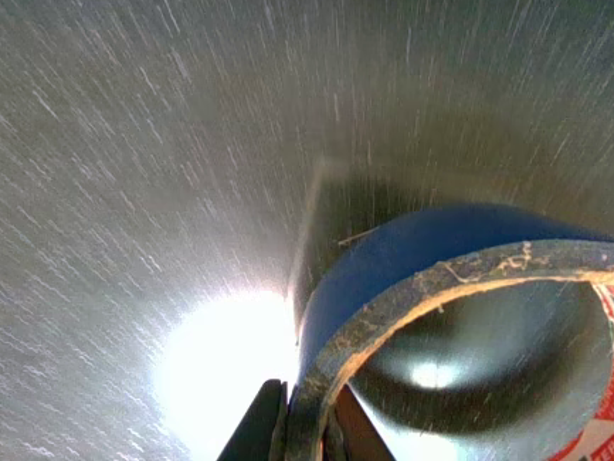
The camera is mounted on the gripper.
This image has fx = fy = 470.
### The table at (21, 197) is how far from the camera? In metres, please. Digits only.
0.160

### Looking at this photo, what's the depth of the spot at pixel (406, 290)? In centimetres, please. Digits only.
7.3

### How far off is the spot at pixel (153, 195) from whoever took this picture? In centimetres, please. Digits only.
15.3

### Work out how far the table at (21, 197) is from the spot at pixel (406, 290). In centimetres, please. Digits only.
14.5

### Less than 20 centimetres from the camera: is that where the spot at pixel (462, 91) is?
yep

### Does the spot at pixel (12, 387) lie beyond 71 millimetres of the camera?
yep

